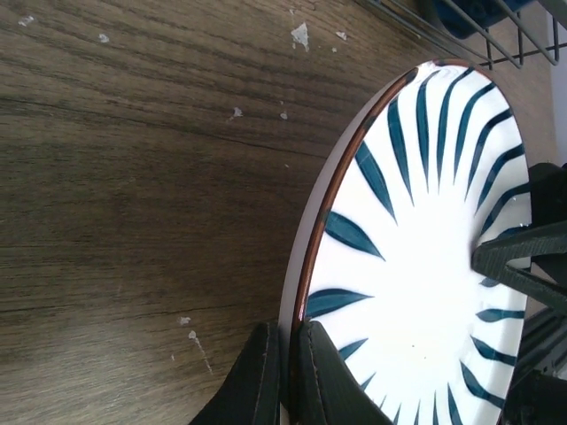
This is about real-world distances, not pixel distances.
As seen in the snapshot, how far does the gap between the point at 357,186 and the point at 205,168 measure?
0.09 m

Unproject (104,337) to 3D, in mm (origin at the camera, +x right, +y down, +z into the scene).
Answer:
(-74, 50, 140)

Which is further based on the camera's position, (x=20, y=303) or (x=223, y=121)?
(x=223, y=121)

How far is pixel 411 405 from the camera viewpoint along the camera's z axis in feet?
0.51

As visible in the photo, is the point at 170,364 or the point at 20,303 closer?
the point at 20,303

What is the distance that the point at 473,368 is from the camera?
192 millimetres

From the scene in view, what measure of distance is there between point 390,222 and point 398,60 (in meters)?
0.22

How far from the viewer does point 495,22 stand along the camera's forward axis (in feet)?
0.99

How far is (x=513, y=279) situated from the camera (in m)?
0.18

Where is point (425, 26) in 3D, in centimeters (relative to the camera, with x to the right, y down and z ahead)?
(13.3, -18.2, 33.0)

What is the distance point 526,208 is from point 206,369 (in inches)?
8.09

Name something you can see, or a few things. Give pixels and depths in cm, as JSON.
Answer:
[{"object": "plate", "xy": [416, 266], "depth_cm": 15.3}]

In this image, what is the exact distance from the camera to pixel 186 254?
164 mm

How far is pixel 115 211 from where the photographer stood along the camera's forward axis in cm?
14.5

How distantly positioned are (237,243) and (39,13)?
126 millimetres

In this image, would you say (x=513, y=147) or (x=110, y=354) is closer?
(x=110, y=354)

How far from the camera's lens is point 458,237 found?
0.18 metres

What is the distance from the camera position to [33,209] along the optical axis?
0.13m
